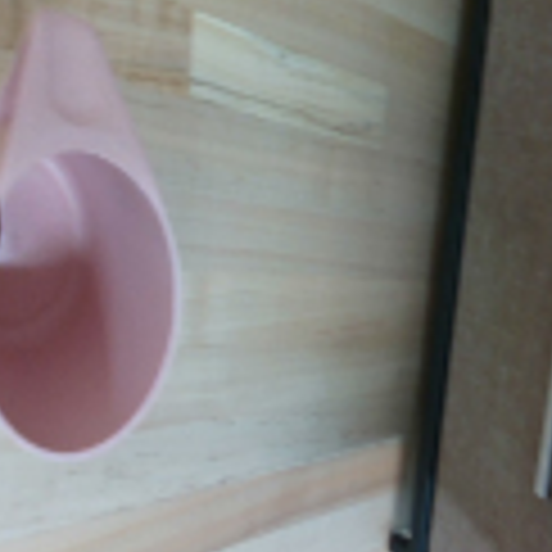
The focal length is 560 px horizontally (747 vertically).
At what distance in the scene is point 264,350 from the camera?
0.392 meters

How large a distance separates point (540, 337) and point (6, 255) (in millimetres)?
368

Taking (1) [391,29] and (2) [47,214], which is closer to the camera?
(2) [47,214]

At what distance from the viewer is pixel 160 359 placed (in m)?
0.233

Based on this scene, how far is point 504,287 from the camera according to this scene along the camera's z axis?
1.483 ft

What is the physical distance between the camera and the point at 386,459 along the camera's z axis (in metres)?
0.497

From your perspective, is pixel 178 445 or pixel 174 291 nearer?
pixel 174 291

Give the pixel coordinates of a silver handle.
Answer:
(549, 409)

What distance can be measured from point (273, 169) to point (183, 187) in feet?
0.229

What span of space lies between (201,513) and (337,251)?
17.2cm

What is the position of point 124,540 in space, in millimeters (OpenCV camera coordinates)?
(-92, 120, 341)

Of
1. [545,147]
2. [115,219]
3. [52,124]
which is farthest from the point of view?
[545,147]

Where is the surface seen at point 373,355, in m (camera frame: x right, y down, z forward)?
(0.081, 0.050, 0.468)

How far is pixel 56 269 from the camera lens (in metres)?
0.294

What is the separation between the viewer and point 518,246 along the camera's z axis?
44.4 centimetres

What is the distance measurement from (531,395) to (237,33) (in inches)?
11.69

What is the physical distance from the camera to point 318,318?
42.2 cm

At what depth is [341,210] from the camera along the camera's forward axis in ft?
1.388
